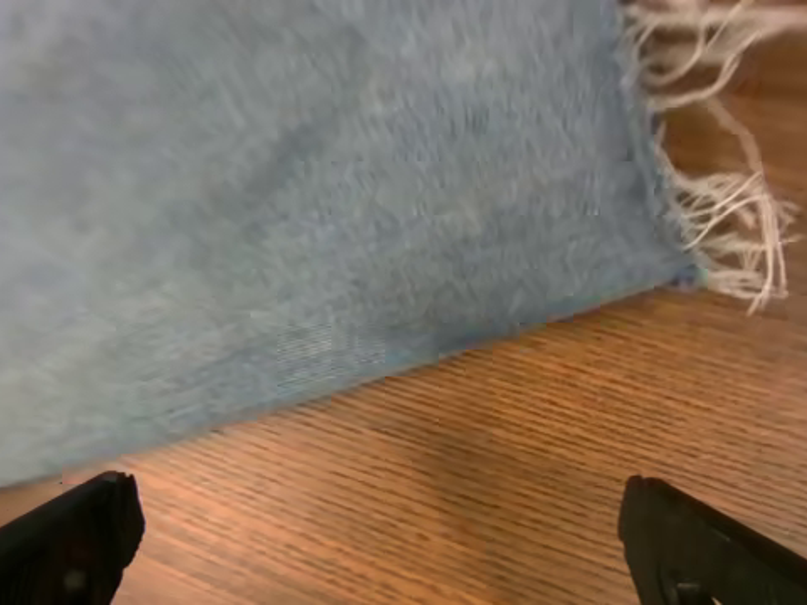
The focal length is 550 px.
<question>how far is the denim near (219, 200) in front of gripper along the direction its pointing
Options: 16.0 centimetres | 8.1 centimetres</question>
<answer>8.1 centimetres</answer>
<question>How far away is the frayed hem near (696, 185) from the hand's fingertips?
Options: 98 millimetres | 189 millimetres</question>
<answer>98 millimetres</answer>
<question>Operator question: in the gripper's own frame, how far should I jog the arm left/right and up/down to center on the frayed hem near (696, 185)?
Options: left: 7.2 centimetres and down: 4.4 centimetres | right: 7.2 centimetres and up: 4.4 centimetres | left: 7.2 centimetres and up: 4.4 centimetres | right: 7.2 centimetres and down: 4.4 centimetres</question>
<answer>right: 7.2 centimetres and up: 4.4 centimetres</answer>
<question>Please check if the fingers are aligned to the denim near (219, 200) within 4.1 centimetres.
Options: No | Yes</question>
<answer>No</answer>
